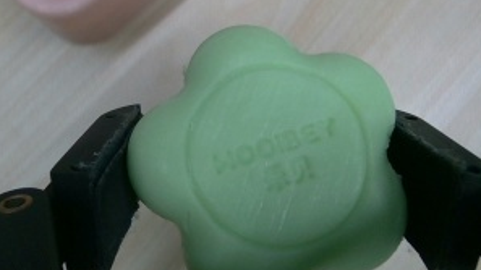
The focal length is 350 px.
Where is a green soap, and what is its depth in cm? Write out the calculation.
Location: (259, 165)
Edges: (130, 177), (386, 148)
Apparent size = sqrt((386 - 130)^2 + (177 - 148)^2) = 258 px
Physical size: about 5.6 cm
Depth = focal length * physical size / apparent size = 350 * 5.6 / 258 = 7.6 cm
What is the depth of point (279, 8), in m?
0.164
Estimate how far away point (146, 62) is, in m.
0.159
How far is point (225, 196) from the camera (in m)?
0.071
